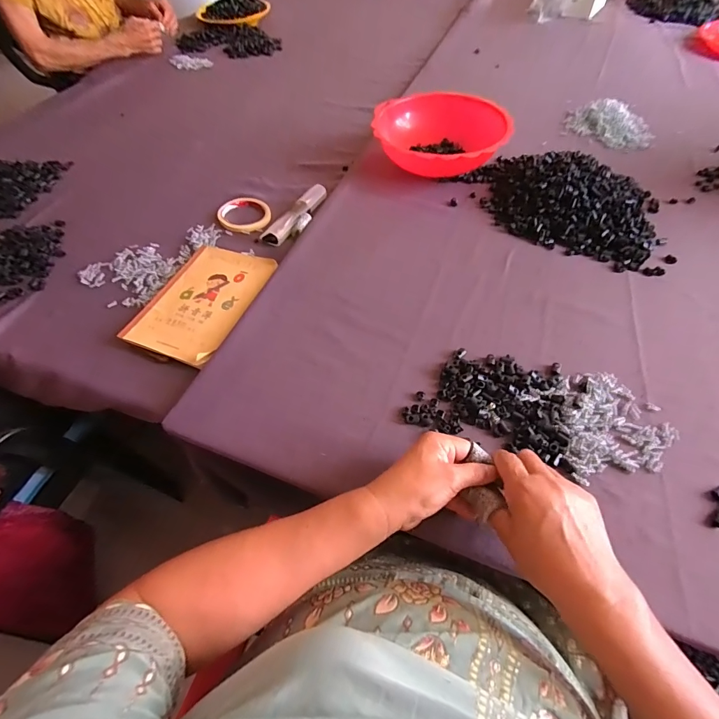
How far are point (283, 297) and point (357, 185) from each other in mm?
322

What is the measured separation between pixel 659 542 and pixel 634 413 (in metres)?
0.142

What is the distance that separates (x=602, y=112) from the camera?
846mm

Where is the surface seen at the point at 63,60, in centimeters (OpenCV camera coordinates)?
(-83.1, -84.0, 108.2)

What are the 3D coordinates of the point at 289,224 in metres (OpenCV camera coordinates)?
(-0.123, -0.235, 0.671)

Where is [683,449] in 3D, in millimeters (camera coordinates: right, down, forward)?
(356, 98, 424)

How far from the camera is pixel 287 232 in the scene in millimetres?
668

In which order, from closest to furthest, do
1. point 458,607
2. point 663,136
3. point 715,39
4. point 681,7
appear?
1. point 458,607
2. point 663,136
3. point 715,39
4. point 681,7

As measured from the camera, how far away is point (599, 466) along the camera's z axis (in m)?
0.412

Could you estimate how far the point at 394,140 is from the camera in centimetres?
77.1

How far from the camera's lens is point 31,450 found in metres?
0.591

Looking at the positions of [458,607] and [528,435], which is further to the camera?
[528,435]

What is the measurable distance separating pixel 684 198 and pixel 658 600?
2.257ft

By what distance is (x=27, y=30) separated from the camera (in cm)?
105.3

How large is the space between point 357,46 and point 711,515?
1450 millimetres

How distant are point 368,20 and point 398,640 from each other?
1.718 metres

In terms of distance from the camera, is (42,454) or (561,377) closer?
(561,377)

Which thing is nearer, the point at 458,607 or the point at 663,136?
the point at 458,607

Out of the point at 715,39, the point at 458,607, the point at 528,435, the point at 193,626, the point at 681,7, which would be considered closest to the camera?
the point at 193,626

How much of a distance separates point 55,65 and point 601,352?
1.527 m

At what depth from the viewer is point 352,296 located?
56.1 cm

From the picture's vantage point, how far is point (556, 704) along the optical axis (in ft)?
0.870

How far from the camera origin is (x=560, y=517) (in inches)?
11.82
